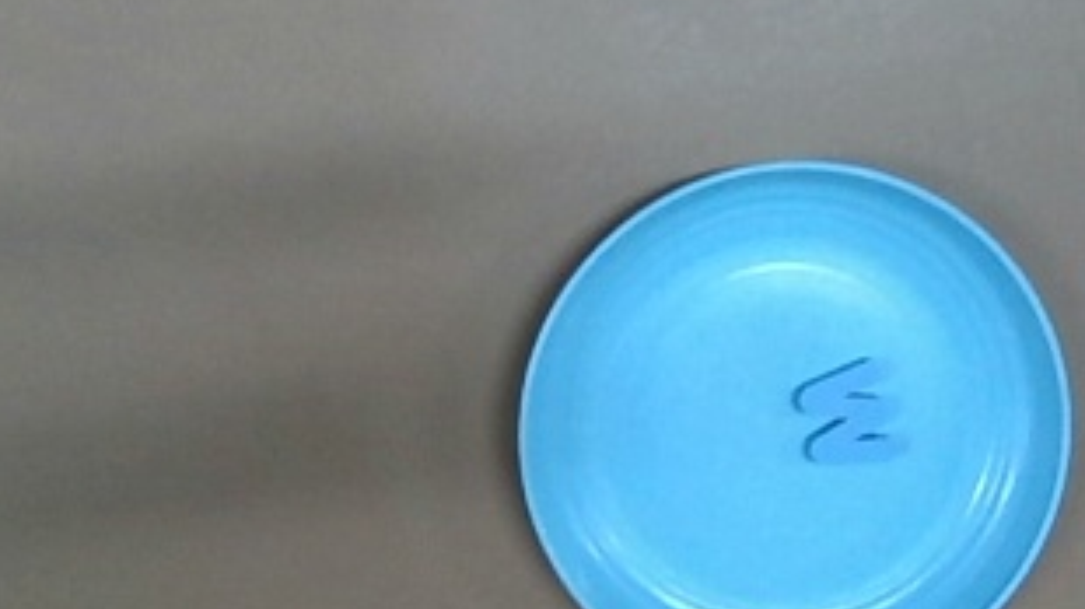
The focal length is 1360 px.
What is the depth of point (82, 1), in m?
0.491
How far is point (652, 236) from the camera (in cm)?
48.4
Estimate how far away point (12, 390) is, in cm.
50.1
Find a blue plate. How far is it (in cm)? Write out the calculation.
Location: (796, 407)
Endpoints: (523, 430), (1069, 430)
Apparent size = 1069 − 523 = 546 px
Real size ≈ 19.6 cm
Depth = focal length × real size / apparent size = 1360 × 19.6 / 546 = 48.8 cm
